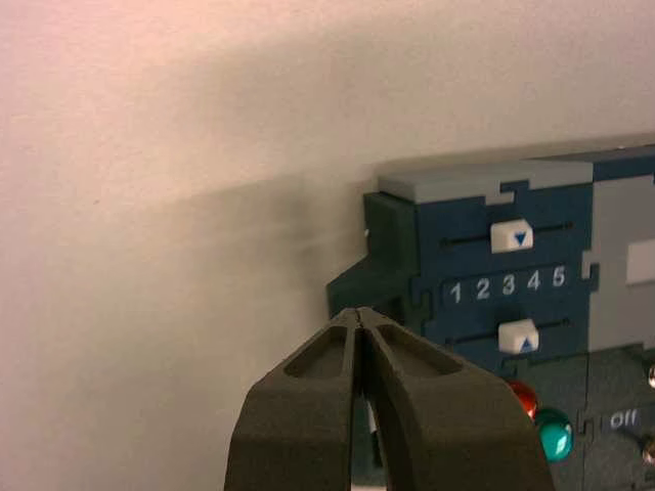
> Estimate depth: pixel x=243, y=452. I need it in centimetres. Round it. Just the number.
7
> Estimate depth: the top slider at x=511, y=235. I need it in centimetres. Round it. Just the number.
22
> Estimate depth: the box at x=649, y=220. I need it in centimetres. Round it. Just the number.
24
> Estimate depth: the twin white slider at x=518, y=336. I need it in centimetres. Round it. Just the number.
23
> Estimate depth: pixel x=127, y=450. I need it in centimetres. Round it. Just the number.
31
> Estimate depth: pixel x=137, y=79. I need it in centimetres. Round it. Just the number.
27
